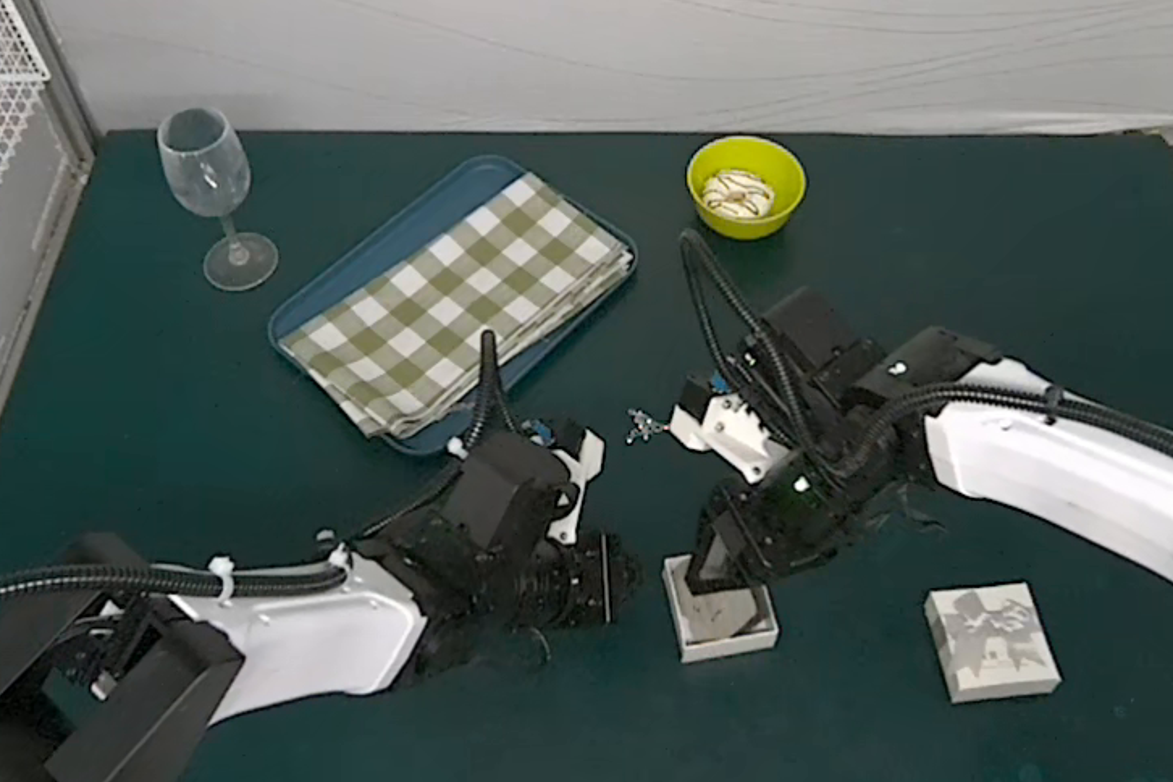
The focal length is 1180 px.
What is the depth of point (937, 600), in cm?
89.1
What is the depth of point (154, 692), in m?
0.46
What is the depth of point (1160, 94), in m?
1.24
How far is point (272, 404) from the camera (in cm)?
104.6
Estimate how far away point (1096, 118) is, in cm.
126.5
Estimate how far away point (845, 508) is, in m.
0.73
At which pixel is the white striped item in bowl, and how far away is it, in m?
(737, 193), 1.154 m
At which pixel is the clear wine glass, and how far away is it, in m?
(202, 159), 0.997 m
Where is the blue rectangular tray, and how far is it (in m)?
(396, 246), 1.141 m
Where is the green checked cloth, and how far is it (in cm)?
(398, 354), 105.9 cm
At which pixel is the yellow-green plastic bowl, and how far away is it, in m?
(781, 168), 1.165 m
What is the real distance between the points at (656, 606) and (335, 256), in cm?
45.3
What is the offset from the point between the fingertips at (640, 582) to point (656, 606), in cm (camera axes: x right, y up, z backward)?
1.3, -2.3, -1.6
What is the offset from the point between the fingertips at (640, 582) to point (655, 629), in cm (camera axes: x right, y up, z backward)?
1.1, -3.9, -1.0
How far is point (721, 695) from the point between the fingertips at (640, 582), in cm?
10.0
